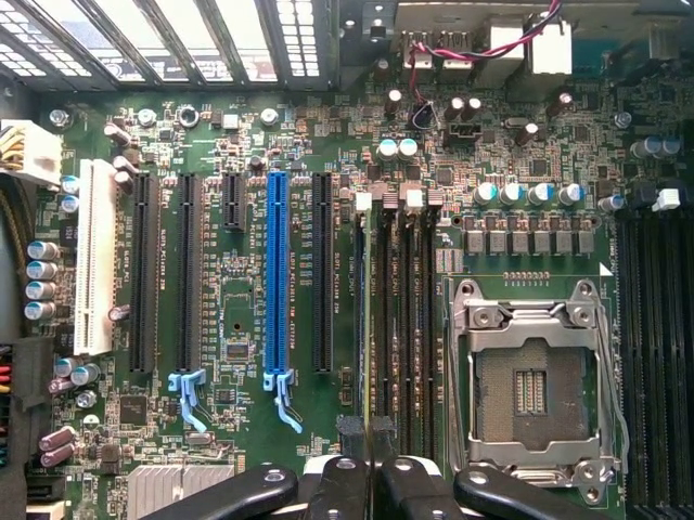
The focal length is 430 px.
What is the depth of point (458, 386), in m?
0.20
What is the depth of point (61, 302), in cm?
19.6
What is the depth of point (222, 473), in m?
0.19
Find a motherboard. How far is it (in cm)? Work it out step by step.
Pixel: (268, 268)
Edge pixels: (33, 298), (618, 297)
Apparent size = √((618 − 33)² + (298 − 297)²) = 585 px
True size ≈ 27.0 cm
Distance = focal length × true size ÷ apparent size = 430 × 27.0 ÷ 585 = 19.8 cm
